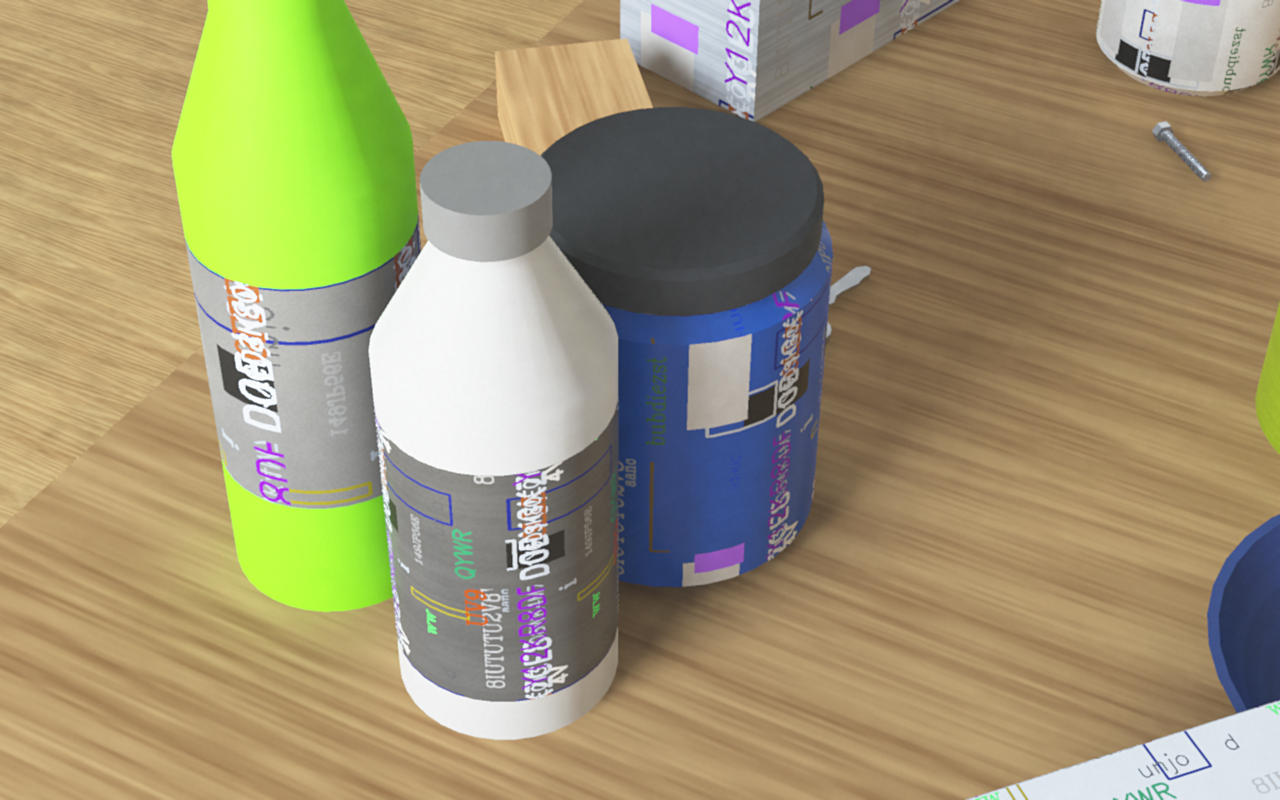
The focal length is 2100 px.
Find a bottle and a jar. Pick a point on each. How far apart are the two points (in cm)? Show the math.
Bottle: pixel (498, 456), depth ≈ 49.4 cm
Jar: pixel (702, 329), depth ≈ 53.9 cm
Gap across the image ≈ 5.8 cm
Depth gap = 53.9 − 49.4 = 4.5 cm
Distance = √(gap across the image² + depth gap²) = √(5.8² + 4.5²) = 7.3 cm
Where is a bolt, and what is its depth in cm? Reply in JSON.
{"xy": [1168, 136], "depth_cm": 77.5}
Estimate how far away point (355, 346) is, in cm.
53.8
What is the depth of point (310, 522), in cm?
57.3
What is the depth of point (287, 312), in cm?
52.6
